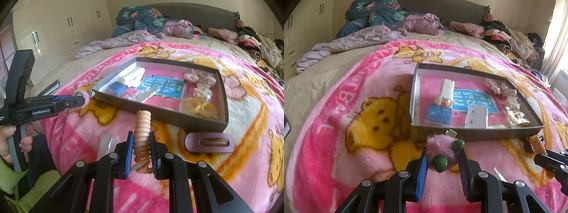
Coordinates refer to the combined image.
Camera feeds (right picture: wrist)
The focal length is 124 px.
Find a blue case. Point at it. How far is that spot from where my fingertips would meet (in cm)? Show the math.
Where the fingertips would meet: pixel (442, 153), depth ≈ 13.1 cm
Blue case: pixel (439, 115), depth ≈ 20.5 cm
Forward = object depth - fingertip depth = 20.5 - 13.1 = 7.4 cm
Right of the fingertips ≈ -0.6 cm
Down from the fingertips ≈ -4.5 cm
Total distance = √(forward² + right² + down²) = √(7.4² + (-0.6)² + (-4.5)²) = 8.7 cm
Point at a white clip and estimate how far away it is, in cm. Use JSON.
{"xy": [446, 92], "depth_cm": 22.8}
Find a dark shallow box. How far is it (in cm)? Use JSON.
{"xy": [483, 134], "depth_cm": 19.7}
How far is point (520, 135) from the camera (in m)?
0.231
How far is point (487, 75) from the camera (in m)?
0.365
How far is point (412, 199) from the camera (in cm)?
6.5
